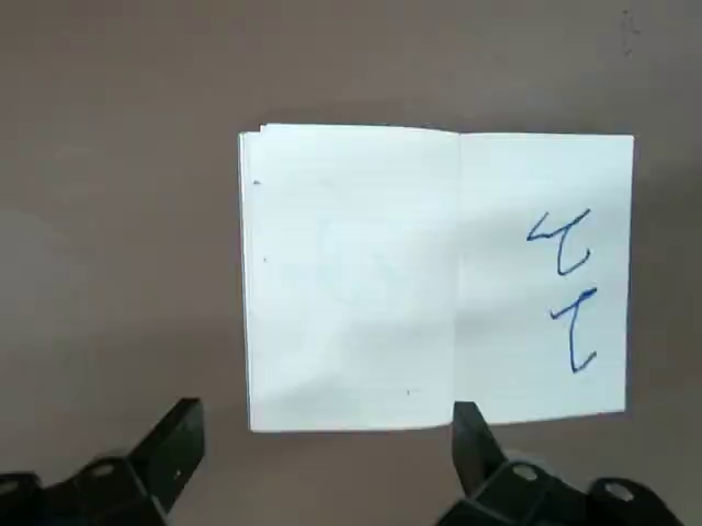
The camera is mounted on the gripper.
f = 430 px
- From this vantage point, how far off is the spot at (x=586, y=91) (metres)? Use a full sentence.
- The spot at (x=586, y=91) appears at a camera distance of 0.303 metres.
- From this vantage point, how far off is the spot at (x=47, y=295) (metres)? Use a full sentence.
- The spot at (x=47, y=295) appears at a camera distance of 0.288 metres.
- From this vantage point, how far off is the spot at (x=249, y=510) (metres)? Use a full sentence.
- The spot at (x=249, y=510) appears at a camera distance of 0.313 metres.
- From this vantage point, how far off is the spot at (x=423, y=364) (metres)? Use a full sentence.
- The spot at (x=423, y=364) appears at a camera distance of 0.309 metres.
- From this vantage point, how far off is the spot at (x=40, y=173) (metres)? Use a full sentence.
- The spot at (x=40, y=173) appears at a camera distance of 0.281 metres.
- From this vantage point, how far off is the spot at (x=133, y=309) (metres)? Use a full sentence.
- The spot at (x=133, y=309) appears at a camera distance of 0.294 metres.
